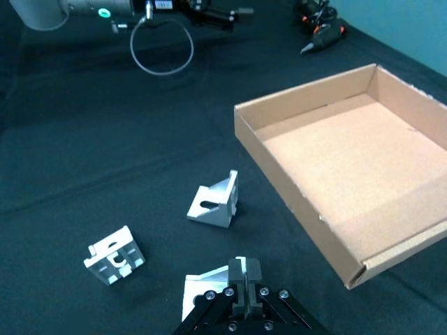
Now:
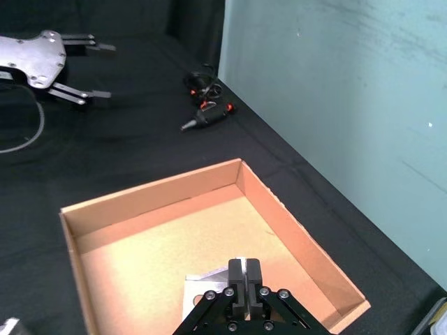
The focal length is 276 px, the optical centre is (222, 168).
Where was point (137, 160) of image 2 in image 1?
[268, 80]
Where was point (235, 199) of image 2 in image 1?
[369, 105]
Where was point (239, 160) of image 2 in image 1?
[374, 65]
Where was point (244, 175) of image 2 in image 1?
[379, 80]
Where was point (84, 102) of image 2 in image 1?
[233, 19]
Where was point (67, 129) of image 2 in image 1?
[200, 62]
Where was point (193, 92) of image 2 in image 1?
[304, 18]
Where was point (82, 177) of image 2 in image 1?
[227, 95]
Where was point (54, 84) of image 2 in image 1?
[208, 6]
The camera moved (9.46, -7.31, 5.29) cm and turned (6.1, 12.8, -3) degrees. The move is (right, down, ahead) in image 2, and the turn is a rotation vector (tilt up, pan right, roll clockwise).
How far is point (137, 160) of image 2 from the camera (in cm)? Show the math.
In image 1: (268, 80)
Lens distortion: small
Without the rotation = (268, 80) rotated by (-6.1, -12.8, 3) degrees = (209, 113)
Shift in x = 209 - 137 = 72 px
Pixels from centre = 209 - 222 = -13 px
Depth = (focal length * move right - pixels from centre * move ahead) / shift = (276 * 9.46 - (-13) * 5.29) / 72 = (2610.96 - (-68.77)) / 72 = 2679.73 / 72 = 37.2 cm
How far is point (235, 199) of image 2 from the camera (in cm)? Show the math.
In image 1: (369, 105)
Lens distortion: small
Without the rotation = (369, 105) rotated by (-6.1, -12.8, 3) degrees = (298, 145)
Shift in x = 298 - 235 = 63 px
Pixels from centre = 298 - 222 = 76 px
Depth = (focal length * move right - pixels from centre * move ahead) / shift = (276 * 9.46 - 76 * 5.29) / 63 = (2610.96 - 402.04) / 63 = 2208.92 / 63 = 35.1 cm
